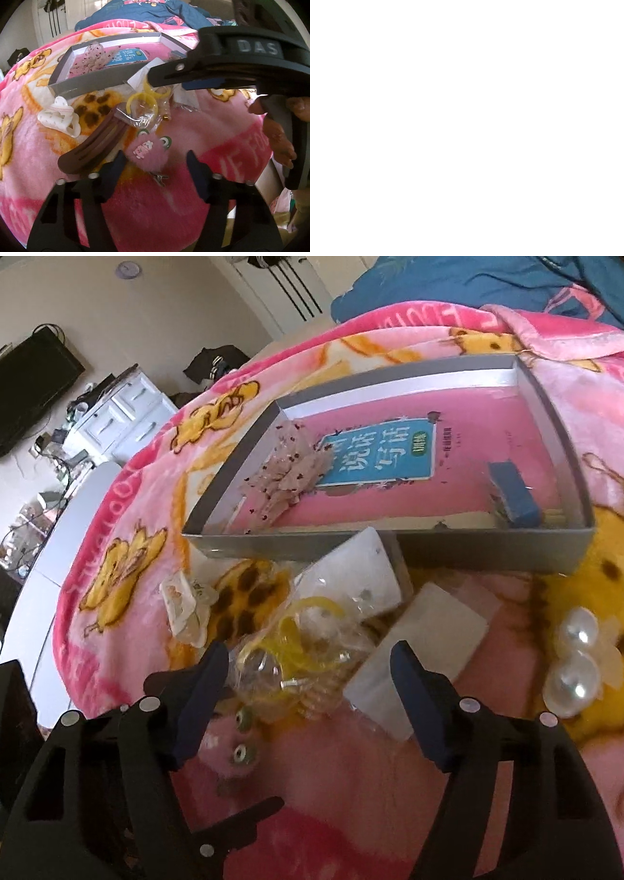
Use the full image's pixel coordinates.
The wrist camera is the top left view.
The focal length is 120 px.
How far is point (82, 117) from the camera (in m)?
0.142
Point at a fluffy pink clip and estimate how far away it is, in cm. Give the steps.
Position in the image: (151, 153)
Edges: (127, 147), (168, 156)
Apparent size = √((168 − 127)² + (156 − 147)²) = 42 px
True size ≈ 3.8 cm
Distance from the camera = focal length × true size ÷ apparent size = 120 × 3.8 ÷ 42 = 10.9 cm
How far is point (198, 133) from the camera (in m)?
0.145
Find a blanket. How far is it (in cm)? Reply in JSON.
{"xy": [213, 126], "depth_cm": 15.3}
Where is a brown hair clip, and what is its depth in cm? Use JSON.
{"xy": [93, 147], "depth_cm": 11.3}
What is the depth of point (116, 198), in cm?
9.5
